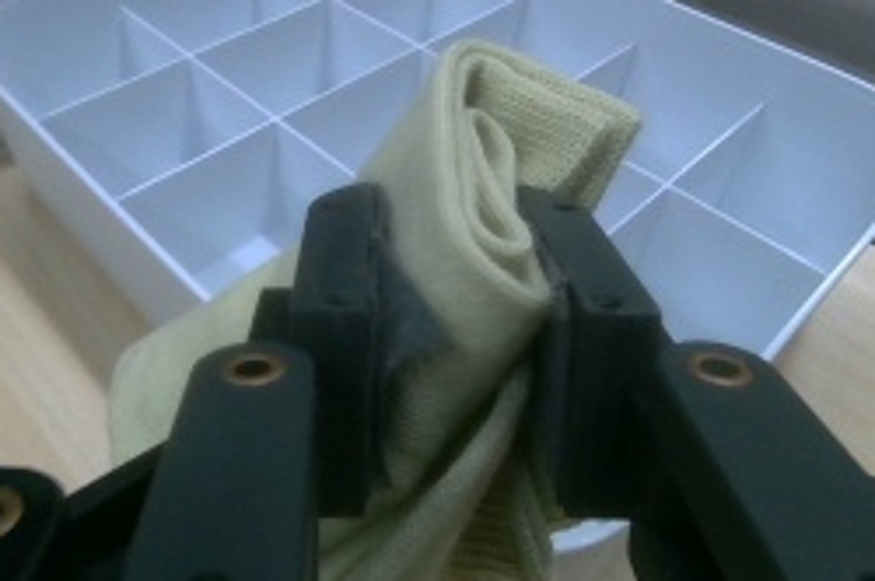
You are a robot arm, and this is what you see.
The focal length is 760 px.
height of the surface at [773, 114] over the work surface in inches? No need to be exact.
Relative to the work surface, the height of the surface at [773, 114] is 2 inches.
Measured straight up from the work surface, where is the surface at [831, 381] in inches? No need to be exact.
The surface at [831, 381] is 0 inches above the work surface.
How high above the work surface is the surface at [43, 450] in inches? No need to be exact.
The surface at [43, 450] is 0 inches above the work surface.
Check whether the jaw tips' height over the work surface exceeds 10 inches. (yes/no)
No.
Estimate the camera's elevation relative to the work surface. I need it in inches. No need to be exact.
The camera is 9 inches above the work surface.
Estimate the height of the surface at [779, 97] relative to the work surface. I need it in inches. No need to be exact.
Relative to the work surface, the height of the surface at [779, 97] is 2 inches.
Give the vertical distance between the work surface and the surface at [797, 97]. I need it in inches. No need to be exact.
The surface at [797, 97] is 2 inches above the work surface.
